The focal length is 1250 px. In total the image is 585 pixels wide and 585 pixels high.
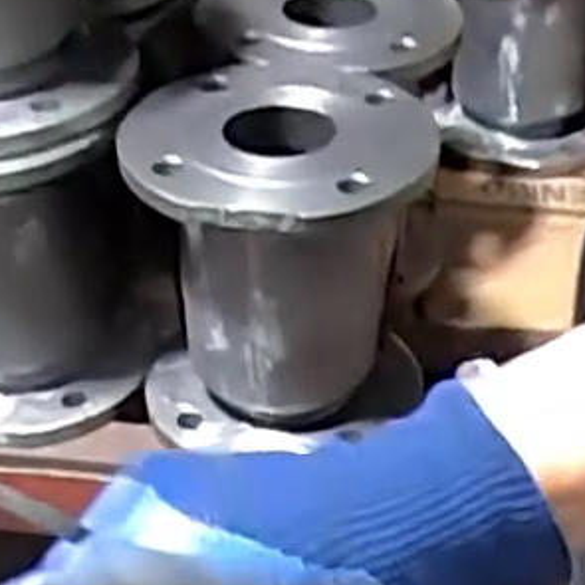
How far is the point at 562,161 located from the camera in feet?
3.620

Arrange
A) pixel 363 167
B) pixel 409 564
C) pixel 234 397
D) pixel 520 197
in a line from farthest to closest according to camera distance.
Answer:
pixel 520 197, pixel 234 397, pixel 363 167, pixel 409 564

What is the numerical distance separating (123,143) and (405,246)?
33.1 cm

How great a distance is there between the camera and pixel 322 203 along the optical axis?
66.5 centimetres

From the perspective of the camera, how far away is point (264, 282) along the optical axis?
716mm

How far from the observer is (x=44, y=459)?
2.625ft

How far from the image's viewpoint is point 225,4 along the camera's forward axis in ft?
2.905

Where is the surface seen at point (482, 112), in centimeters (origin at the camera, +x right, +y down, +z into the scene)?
(17.2, -16.2, 113.8)

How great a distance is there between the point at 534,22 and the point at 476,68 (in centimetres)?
9.0

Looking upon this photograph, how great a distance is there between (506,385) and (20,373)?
1.773 feet

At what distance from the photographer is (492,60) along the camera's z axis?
108.0 cm

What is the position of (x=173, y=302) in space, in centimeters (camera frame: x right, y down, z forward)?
(-8.9, 0.8, 94.9)

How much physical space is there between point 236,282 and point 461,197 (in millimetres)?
386

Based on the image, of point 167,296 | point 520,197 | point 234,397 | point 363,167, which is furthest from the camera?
point 520,197

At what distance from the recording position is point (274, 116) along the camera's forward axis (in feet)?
2.470

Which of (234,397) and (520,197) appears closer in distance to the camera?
(234,397)

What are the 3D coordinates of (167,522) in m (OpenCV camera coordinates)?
(-0.031, 0.057, 0.307)

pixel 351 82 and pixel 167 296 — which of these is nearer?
pixel 351 82

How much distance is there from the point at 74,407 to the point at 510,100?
19.44 inches

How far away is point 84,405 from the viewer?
2.686ft

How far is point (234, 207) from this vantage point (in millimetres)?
665

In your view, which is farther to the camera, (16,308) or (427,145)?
(16,308)

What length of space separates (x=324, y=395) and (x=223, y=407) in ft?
0.223
